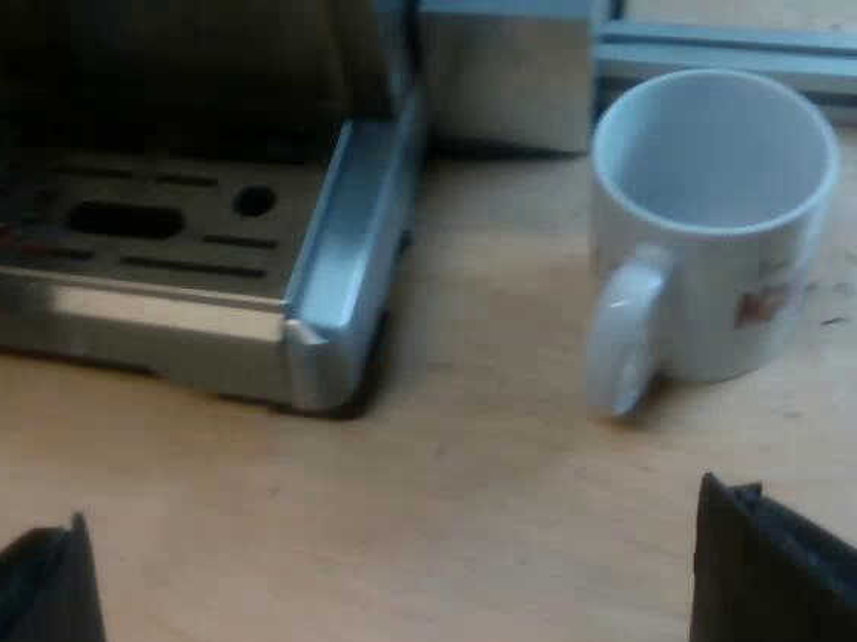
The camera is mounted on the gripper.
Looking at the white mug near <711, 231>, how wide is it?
7.5 centimetres.
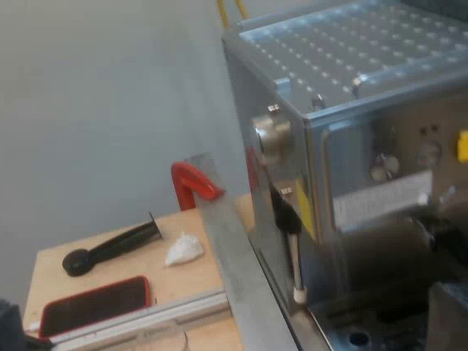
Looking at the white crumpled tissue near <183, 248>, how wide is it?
5.4 centimetres.
